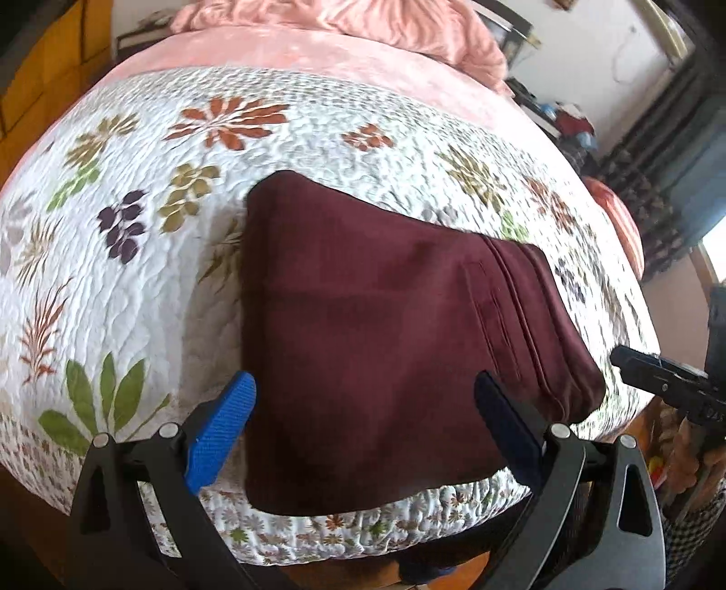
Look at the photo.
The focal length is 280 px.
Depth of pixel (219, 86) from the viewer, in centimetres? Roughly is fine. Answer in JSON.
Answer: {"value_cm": 31}
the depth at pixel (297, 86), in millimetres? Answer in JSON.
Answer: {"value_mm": 369}
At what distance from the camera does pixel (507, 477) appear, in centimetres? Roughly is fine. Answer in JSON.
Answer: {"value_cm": 19}
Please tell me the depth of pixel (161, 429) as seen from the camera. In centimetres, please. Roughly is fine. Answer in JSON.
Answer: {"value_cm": 6}
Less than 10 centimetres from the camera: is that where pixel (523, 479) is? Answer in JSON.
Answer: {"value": true}
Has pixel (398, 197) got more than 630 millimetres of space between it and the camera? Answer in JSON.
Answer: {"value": false}
